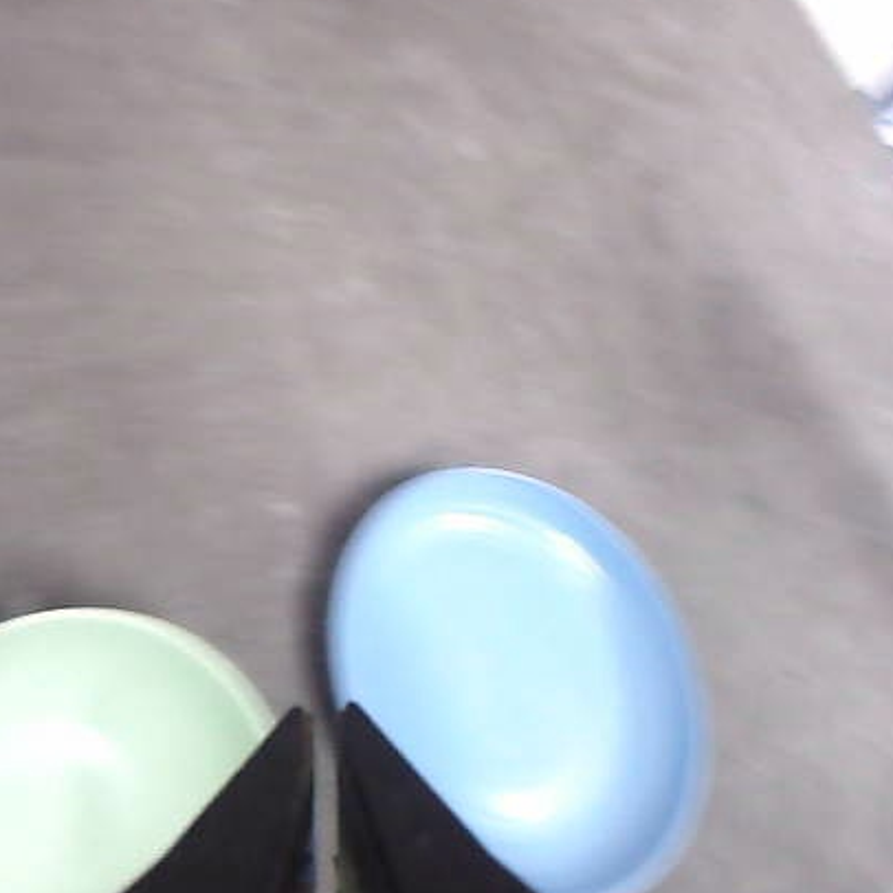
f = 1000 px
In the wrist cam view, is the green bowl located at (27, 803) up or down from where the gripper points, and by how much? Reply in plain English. For the arm to point straight at the green bowl located at (27, 803), its up/down shift in the gripper's own frame is 15.1 centimeters down.
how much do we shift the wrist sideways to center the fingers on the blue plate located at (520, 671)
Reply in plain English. The lateral offset of the blue plate located at (520, 671) from the gripper fingertips is 8.9 centimeters right.
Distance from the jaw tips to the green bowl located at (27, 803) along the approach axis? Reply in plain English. Along the tool axis, the green bowl located at (27, 803) sits beyond the tool tip by 18.3 centimeters.
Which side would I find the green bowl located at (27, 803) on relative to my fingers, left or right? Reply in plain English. With the gripper as reference, the green bowl located at (27, 803) sits to the left.
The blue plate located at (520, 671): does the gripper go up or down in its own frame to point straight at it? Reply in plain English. In the gripper's frame, pointing straight at the blue plate located at (520, 671) requires the gripper to move down.
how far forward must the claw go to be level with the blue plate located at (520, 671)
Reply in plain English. The forward offset of the blue plate located at (520, 671) from the gripper's fingertips along the approach axis is 30.4 centimeters.
